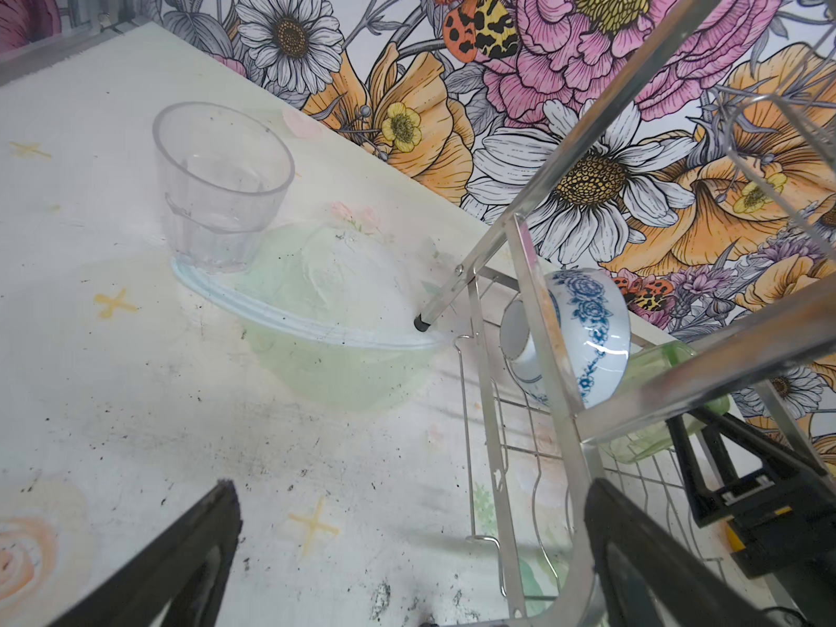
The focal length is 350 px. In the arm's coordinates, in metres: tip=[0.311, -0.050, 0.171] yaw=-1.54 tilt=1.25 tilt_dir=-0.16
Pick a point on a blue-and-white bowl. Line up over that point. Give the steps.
Blue-and-white bowl: pixel (589, 303)
Where the gripper would land: (269, 578)
Gap right in the picture ≈ 0.154 m
Gap up in the picture ≈ 0.142 m
Picture right, in the arm's axes = (cos(yaw), sin(yaw)) = (cos(-1.54), sin(-1.54)) = (0.031, -1.000)
Picture up, in the arm's axes = (-sin(yaw), cos(yaw)) = (1.000, 0.031)
Move = gap right × picture right + gap up × picture up = 0.154 × (0.031, -1.000) + 0.142 × (1.000, 0.031) = (0.147, -0.150) m
Goal = tip + move = (0.311, -0.050) + (0.147, -0.150) = (0.458, -0.200) m
Distance to move = √(0.147² + (-0.150)²) = 0.210 m
Already lined up (within 0.02 m)? 0.210 ≥ 0.02, so no
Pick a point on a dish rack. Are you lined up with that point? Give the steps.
Dish rack: pixel (809, 323)
Where the gripper would land: (269, 578)
Gap right in the picture ≈ 0.088 m
Gap up in the picture ≈ 0.037 m
Picture right, in the arm's axes = (cos(yaw), sin(yaw)) = (cos(-1.54), sin(-1.54)) = (0.031, -1.000)
Picture up, in the arm's axes = (-sin(yaw), cos(yaw)) = (1.000, 0.031)
Move = gap right × picture right + gap up × picture up = 0.088 × (0.031, -1.000) + 0.037 × (1.000, 0.031) = (0.040, -0.087) m
Goal = tip + move = (0.311, -0.050) + (0.040, -0.087) = (0.351, -0.137) m
Distance to move = √(0.040² + (-0.087)²) = 0.096 m
Lined up (within 0.02 m)? 0.096 ≥ 0.02, so no
